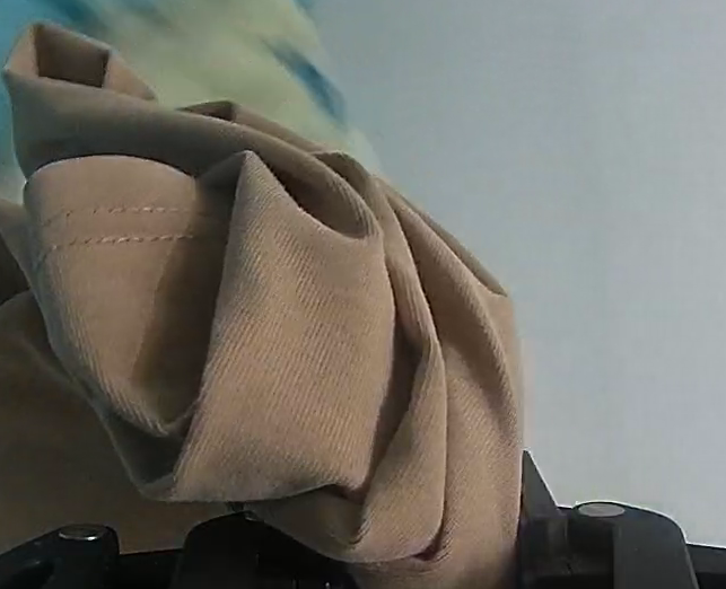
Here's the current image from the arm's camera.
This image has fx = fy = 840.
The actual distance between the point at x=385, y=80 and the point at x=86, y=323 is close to 100.6 centimeters.
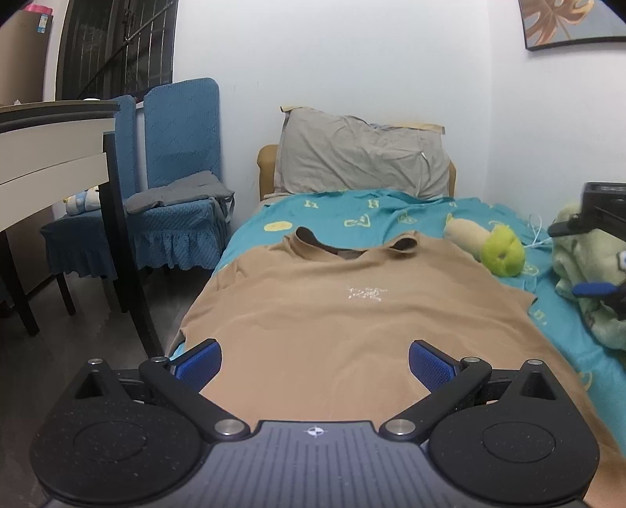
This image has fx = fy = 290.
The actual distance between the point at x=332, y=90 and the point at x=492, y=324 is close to 113.9 centimeters.
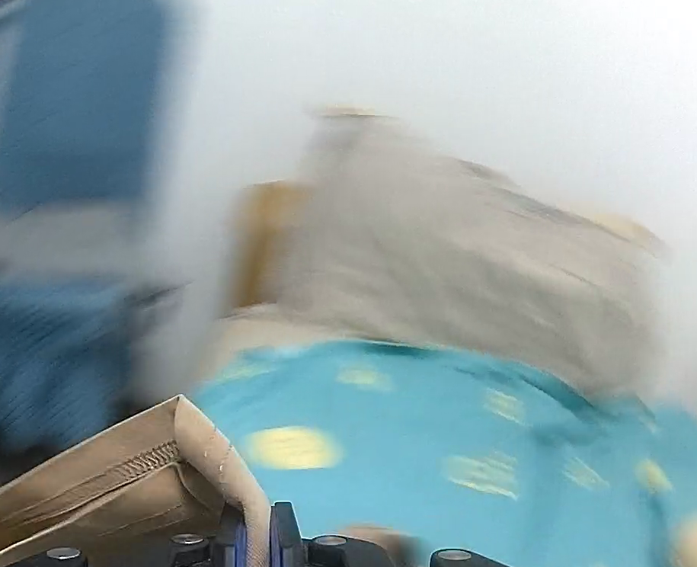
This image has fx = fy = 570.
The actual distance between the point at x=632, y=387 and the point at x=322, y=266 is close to 59.1 centimeters.
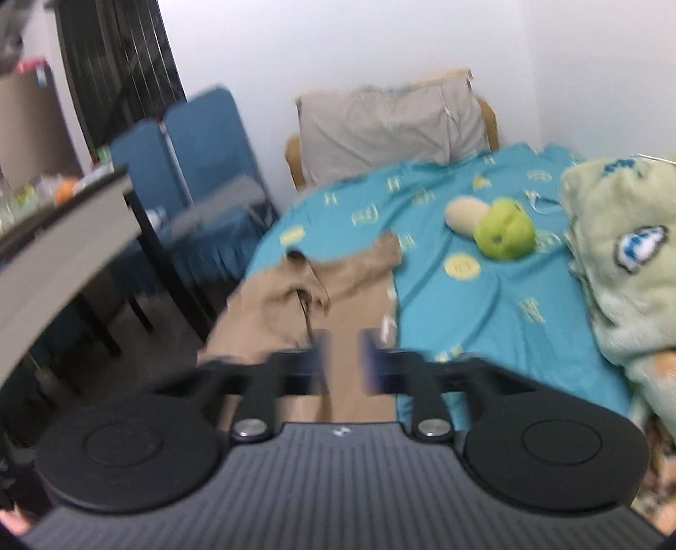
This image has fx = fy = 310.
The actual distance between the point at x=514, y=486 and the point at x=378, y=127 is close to 95.1 centimeters.
